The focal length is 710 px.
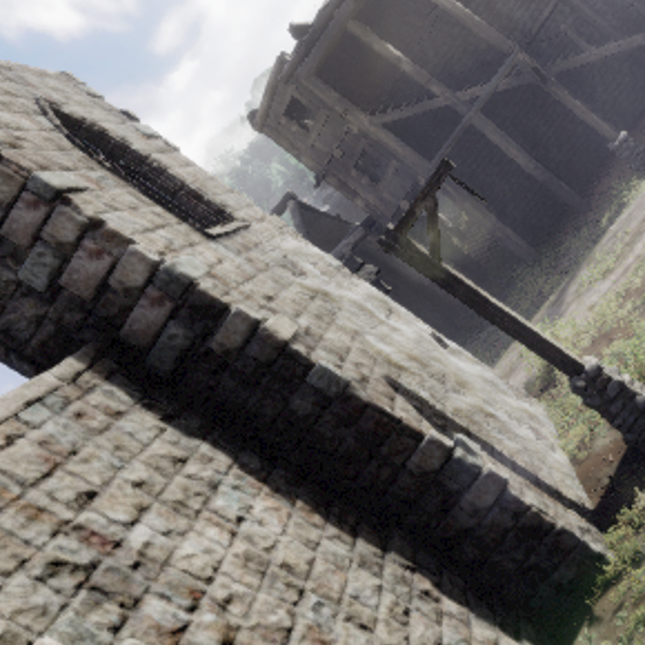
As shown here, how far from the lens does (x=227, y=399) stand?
9.18 meters

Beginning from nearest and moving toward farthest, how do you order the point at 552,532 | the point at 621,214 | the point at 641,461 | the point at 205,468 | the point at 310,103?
the point at 205,468
the point at 552,532
the point at 641,461
the point at 621,214
the point at 310,103

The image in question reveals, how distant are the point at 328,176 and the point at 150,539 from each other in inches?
761

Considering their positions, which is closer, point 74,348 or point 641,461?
point 74,348

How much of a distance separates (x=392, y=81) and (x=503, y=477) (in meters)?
19.5

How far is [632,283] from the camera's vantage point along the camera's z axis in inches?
568

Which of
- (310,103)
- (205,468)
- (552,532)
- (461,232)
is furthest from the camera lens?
(461,232)

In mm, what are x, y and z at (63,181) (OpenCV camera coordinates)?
(-2878, -1627, 9109)

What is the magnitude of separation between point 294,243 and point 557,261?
37.4 feet

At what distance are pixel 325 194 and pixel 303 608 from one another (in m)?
35.9

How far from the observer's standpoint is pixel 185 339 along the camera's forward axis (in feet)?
29.6

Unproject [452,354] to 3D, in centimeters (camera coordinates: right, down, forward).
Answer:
(255, 63, 1353)

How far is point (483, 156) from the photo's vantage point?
2518 cm

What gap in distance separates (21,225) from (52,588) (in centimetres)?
474

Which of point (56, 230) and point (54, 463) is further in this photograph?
point (56, 230)

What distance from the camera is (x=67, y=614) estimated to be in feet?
17.8

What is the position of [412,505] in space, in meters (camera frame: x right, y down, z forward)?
(1.19, 2.37, 9.12)

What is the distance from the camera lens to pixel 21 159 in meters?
9.17

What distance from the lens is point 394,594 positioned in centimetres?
788

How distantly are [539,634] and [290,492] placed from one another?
3.76 metres

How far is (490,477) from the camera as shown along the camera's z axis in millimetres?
8810

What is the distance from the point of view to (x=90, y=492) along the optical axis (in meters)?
6.80

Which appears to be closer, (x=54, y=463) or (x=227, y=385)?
(x=54, y=463)
